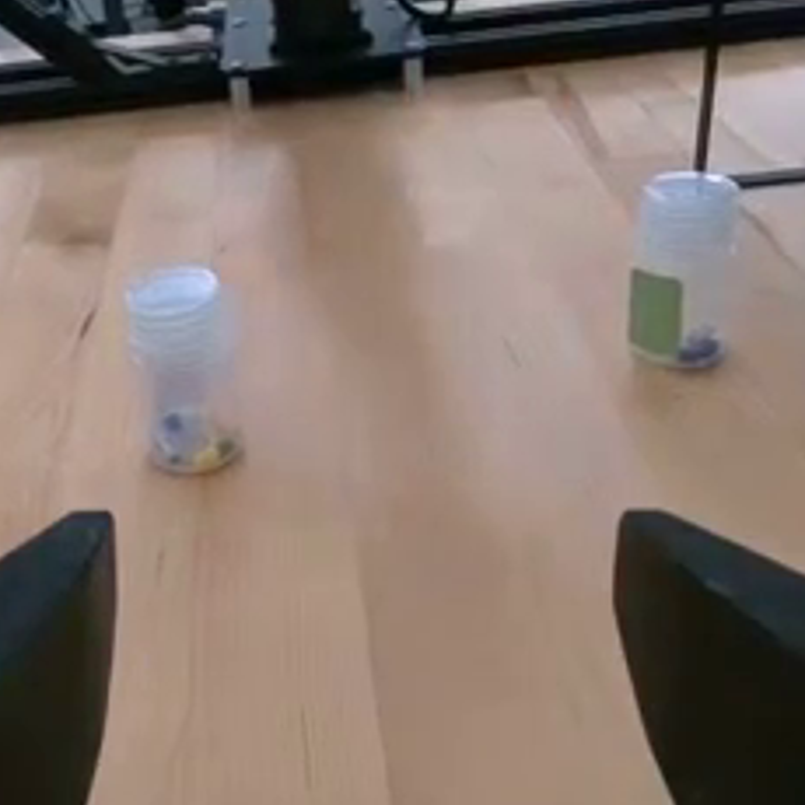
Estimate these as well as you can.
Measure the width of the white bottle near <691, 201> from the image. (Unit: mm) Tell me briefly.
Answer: That'd be about 31 mm.
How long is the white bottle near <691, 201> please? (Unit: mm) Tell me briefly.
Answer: I'd guess 66 mm.
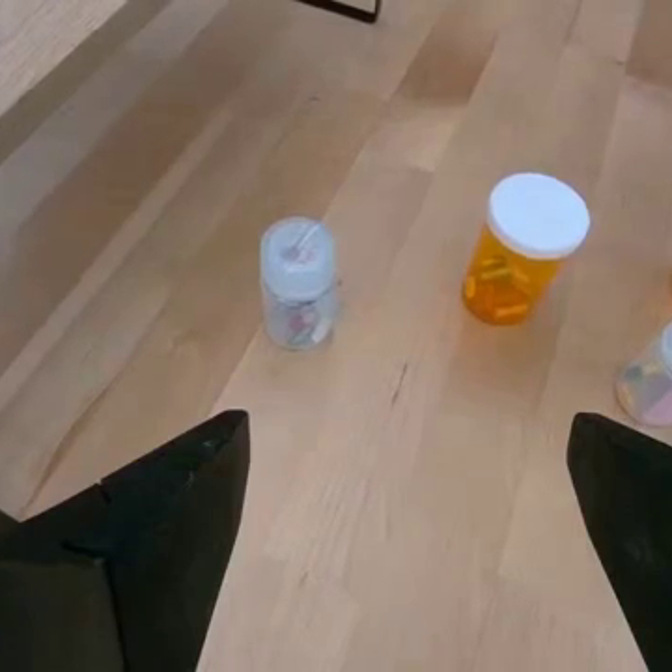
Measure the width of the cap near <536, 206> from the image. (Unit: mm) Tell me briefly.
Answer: That'd be about 45 mm.
